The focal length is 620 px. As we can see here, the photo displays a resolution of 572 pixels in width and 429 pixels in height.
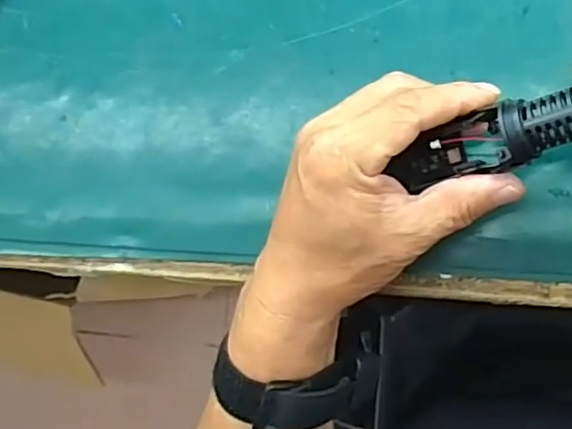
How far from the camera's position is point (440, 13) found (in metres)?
0.329

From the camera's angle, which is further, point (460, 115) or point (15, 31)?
point (15, 31)

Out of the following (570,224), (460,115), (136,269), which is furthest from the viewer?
(136,269)

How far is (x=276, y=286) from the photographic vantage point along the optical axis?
0.302 m

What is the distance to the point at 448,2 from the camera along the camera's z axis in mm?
328

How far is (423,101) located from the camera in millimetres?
270

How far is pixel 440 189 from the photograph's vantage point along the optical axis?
284mm

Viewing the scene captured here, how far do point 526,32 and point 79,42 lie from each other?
0.270 metres

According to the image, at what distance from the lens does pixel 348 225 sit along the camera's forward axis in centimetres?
27.7

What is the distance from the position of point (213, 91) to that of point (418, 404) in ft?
0.761

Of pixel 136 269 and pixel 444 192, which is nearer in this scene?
pixel 444 192

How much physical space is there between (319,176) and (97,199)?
0.175 metres

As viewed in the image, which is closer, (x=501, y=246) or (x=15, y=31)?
(x=501, y=246)

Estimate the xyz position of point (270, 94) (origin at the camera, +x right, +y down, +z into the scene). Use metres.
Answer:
(-0.008, -0.070, 0.366)

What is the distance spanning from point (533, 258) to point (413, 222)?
0.081 m

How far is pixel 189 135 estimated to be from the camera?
38.1 cm

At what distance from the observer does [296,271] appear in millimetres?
296

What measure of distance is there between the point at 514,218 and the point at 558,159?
1.57 inches

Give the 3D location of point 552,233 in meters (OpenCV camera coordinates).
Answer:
(0.140, 0.012, 0.313)

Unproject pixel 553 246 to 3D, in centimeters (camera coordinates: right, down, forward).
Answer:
(14.1, 1.8, 31.4)

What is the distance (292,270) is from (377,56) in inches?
5.20

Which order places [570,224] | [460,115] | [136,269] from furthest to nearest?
1. [136,269]
2. [570,224]
3. [460,115]

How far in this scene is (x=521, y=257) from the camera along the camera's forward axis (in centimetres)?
31.9
